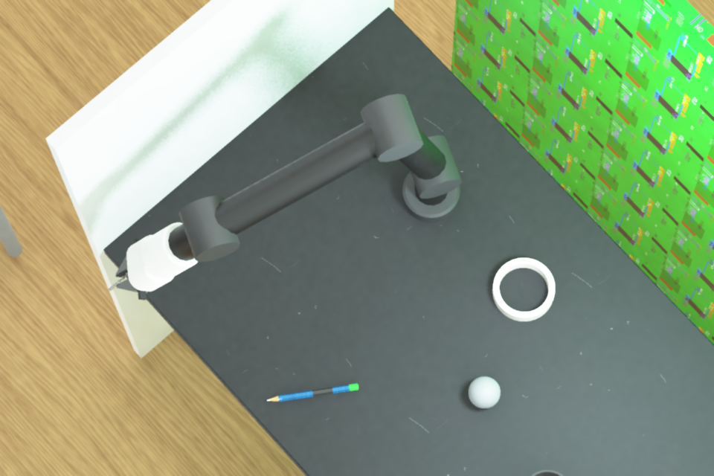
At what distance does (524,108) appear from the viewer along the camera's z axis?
4549mm

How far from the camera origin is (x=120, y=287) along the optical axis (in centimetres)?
383.3

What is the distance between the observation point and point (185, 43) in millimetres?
3518

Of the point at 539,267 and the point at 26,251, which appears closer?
the point at 539,267

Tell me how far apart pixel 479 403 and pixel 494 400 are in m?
0.02

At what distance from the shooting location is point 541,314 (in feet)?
12.93

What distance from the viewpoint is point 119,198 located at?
3.84m

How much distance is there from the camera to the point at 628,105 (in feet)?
13.30

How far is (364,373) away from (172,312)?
0.31 m

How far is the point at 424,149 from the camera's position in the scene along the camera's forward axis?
145.25 inches

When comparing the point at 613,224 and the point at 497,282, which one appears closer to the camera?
the point at 497,282

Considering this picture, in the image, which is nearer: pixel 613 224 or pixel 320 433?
pixel 320 433

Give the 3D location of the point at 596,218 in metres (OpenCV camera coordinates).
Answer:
(0.430, -0.035, 4.671)

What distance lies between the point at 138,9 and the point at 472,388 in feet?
4.29

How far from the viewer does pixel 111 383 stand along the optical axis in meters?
4.66

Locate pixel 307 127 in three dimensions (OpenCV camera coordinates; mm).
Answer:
(-77, -171, 4030)

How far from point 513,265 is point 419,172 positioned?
26.8 centimetres
